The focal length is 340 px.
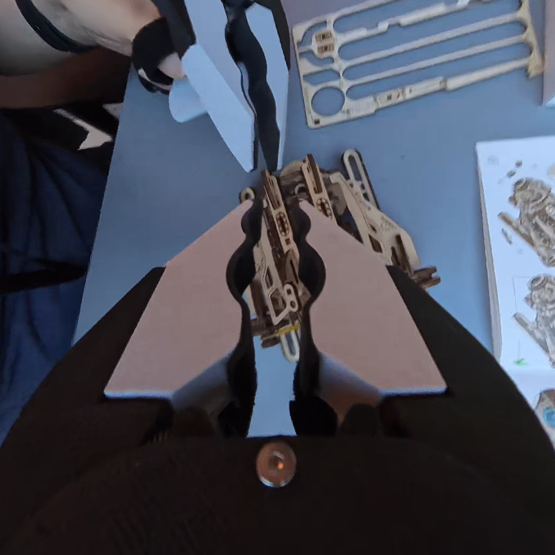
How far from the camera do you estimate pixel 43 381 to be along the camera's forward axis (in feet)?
0.23

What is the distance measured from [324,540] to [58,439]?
4.6cm

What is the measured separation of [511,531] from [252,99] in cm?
19.7

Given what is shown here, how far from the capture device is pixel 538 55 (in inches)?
8.32

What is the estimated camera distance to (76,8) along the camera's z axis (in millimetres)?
200

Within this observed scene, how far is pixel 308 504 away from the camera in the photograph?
0.167 feet

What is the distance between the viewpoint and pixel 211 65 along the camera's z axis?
0.497 ft

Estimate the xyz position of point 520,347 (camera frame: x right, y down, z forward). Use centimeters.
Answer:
(15.2, 4.1, 21.6)

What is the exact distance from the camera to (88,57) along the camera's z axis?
1.278 feet

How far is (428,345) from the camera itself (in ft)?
0.25

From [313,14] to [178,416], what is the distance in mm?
307

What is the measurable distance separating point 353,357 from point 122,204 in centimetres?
28.1

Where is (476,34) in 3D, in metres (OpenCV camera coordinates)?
(0.147, -0.180, 0.221)

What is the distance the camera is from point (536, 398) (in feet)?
0.72

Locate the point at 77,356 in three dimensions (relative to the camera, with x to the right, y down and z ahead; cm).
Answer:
(-4.2, 1.6, 7.4)

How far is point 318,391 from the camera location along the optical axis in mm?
80

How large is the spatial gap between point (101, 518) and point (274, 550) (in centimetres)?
2.3

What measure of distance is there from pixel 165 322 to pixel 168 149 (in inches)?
9.68
